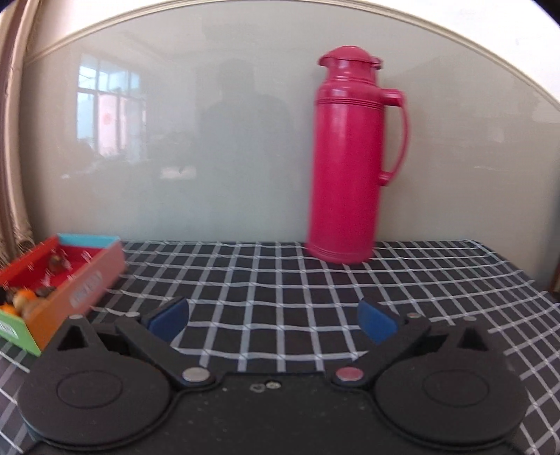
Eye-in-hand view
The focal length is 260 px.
- Could you estimate how far the spot at pixel (x=173, y=92) is from the camera?
- approximately 17.7 inches
- Find the distance between the spot at pixel (x=489, y=174) and the camera.
- approximately 20.0 inches
- Could you estimate how far the spot at pixel (x=416, y=61) is from the camera?
- approximately 16.5 inches
- the depth at the spot at pixel (x=339, y=59)?
- approximately 13.9 inches
